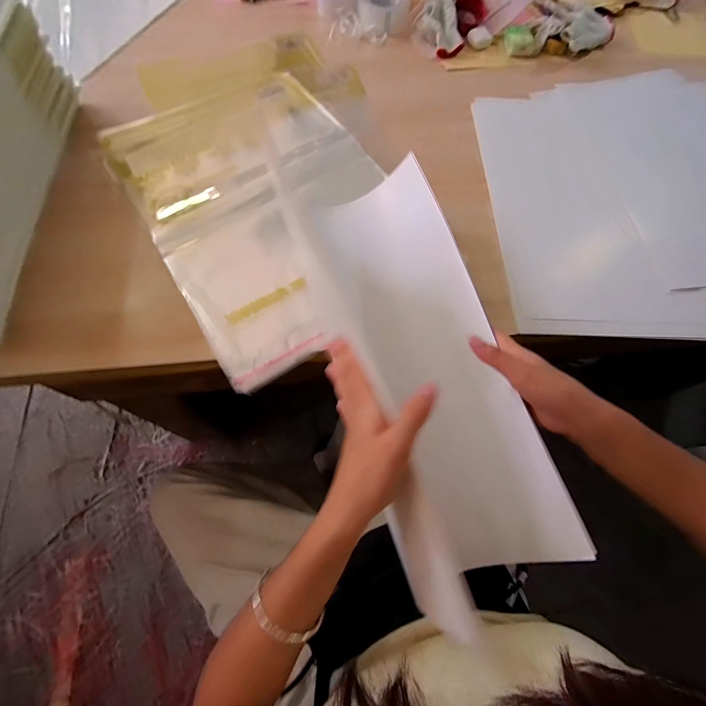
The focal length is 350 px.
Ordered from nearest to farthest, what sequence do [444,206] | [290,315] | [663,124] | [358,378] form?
1. [358,378]
2. [290,315]
3. [444,206]
4. [663,124]

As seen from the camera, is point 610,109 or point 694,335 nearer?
point 694,335

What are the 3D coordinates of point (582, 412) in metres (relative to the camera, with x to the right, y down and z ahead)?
(0.194, 0.050, 0.297)

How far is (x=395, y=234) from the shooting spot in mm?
495

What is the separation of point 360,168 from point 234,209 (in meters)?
0.226

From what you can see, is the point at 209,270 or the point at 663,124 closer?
the point at 209,270

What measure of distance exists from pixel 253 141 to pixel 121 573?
1.141 meters

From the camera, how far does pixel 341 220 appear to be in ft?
1.801

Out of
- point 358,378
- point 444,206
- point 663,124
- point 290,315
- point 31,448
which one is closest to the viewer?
point 358,378

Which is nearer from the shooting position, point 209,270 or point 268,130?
point 209,270

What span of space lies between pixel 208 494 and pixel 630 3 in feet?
5.000

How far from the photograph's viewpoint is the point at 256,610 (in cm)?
27.6

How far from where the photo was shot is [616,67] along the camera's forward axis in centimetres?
83.0

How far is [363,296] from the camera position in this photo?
49.6cm

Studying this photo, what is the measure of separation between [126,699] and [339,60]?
5.220ft

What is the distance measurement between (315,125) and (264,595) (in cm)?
72.8

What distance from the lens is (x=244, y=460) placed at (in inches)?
46.35

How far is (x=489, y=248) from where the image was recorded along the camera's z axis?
563 millimetres

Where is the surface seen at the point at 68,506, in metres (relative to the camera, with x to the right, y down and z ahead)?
(-0.833, 0.451, 1.030)

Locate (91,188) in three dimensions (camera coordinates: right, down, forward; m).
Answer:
(-0.423, -0.267, 0.569)

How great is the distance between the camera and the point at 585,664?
219 mm

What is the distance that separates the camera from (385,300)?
482mm

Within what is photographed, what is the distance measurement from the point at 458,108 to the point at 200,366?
69.4 cm
